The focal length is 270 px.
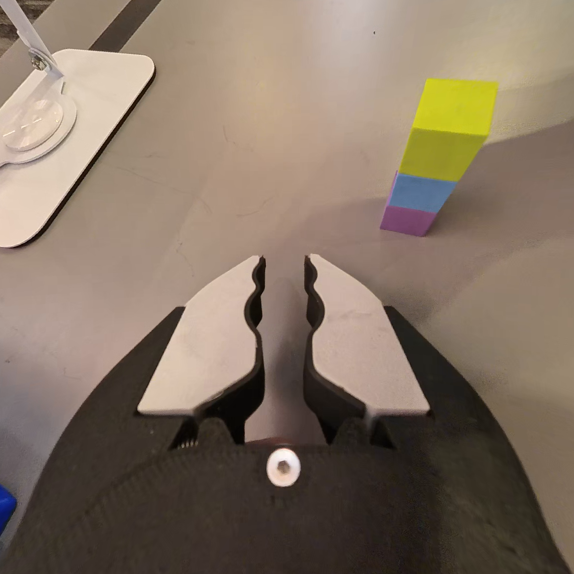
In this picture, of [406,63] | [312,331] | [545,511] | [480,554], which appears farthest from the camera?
[406,63]

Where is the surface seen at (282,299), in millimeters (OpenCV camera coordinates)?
(-3, 7, 166)

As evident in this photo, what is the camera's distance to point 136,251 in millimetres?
197

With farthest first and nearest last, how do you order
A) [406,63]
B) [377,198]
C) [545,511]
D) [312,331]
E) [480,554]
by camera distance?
[406,63] → [377,198] → [545,511] → [312,331] → [480,554]

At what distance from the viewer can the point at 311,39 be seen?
236 mm

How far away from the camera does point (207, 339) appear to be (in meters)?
0.081

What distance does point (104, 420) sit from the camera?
6.1 cm

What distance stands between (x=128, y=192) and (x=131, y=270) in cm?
7.3

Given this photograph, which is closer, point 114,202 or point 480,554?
point 480,554

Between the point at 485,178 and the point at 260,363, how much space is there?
18.4cm

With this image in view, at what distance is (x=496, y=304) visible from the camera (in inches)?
5.66

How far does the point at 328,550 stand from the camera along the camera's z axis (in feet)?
0.135

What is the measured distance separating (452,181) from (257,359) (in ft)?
0.366

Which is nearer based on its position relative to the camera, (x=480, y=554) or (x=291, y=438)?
(x=480, y=554)

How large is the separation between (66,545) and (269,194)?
0.186m

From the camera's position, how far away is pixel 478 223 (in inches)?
6.25

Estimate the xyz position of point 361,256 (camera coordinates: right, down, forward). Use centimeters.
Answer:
(4.6, -1.9, 16.5)

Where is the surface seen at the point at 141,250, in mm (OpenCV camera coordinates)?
(-107, -27, 197)

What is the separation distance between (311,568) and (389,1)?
1.193 ft

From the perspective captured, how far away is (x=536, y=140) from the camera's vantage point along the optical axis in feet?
0.552

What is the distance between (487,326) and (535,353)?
0.075 feet

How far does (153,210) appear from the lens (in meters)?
0.207
